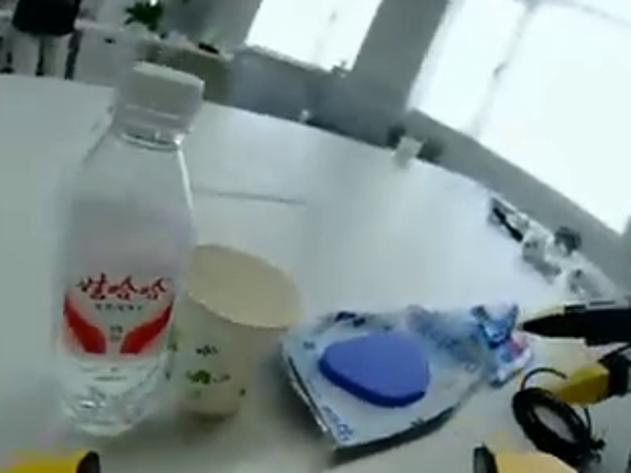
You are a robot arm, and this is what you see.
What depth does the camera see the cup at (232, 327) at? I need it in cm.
19.1 centimetres
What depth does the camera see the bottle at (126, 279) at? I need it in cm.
14.7 centimetres
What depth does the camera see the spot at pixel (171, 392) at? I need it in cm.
23.4 centimetres
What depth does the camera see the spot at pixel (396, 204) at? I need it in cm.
87.5 centimetres
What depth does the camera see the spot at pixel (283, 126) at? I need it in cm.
116.4 centimetres
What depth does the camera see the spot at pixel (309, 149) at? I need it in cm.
102.6 centimetres
